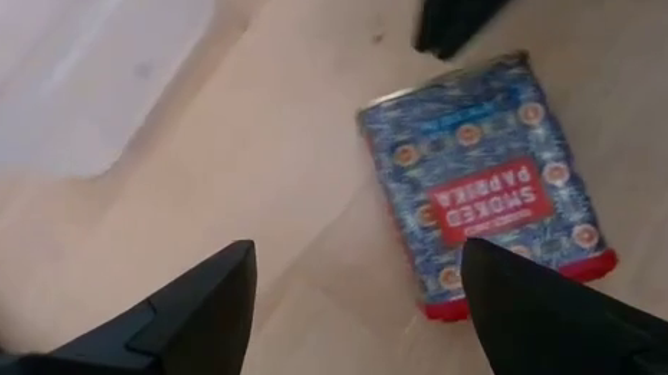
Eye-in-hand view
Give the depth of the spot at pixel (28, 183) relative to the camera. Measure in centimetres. It's about 22.5 centimetres away.
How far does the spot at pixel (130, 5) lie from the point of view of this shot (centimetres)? Somewhere near 23.1 centimetres.
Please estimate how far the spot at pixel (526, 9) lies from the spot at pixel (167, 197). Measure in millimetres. 185 millimetres
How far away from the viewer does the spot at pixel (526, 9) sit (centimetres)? Somewhere near 21.0 centimetres.
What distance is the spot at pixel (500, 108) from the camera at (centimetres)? It's roughly 16.3 centimetres from the lens.
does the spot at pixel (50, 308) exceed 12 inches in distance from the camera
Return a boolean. false
